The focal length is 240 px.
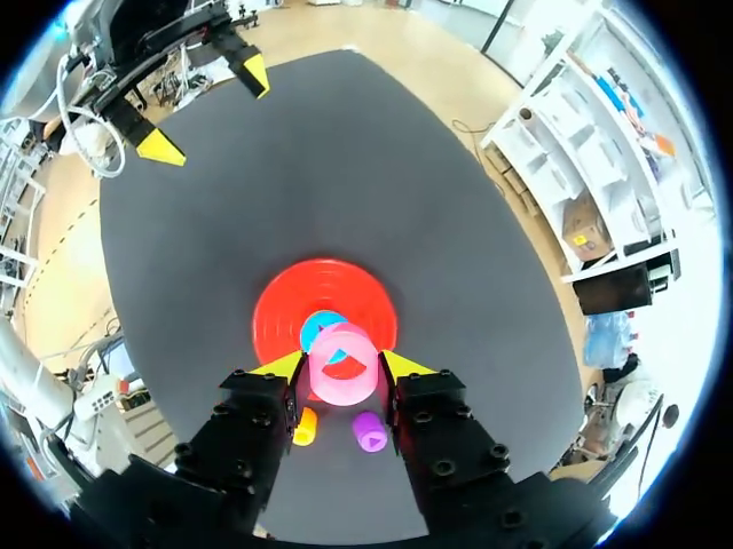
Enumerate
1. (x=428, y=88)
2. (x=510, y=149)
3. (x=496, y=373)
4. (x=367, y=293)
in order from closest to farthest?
(x=367, y=293)
(x=496, y=373)
(x=510, y=149)
(x=428, y=88)

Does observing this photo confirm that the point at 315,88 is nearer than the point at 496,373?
No

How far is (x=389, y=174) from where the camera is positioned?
1.120ft

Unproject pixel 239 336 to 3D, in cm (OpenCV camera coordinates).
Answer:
(-13.9, 8.7, 27.0)

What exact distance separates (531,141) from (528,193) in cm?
36.9

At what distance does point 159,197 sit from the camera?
290mm

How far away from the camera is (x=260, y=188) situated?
31.3cm

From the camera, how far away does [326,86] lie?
37.1cm

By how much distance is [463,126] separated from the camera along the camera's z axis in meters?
1.341

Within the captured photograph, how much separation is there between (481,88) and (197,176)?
2.385 m

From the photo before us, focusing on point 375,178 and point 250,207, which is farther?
point 375,178

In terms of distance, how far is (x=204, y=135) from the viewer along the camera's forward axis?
321 millimetres

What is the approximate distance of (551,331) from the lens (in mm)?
328

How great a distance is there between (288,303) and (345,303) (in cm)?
6.5

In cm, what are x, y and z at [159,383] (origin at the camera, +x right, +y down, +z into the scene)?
(-27.7, 16.9, 23.6)

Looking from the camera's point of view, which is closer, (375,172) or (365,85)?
(375,172)

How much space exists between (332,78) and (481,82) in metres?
2.201

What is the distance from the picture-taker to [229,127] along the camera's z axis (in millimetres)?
329

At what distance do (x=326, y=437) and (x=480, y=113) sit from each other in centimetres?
209.5

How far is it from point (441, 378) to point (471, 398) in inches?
11.57

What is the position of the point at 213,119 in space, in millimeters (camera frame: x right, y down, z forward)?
(-254, -272, 330)

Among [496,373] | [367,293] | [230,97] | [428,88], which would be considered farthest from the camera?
[428,88]

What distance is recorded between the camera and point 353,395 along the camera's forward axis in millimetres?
93
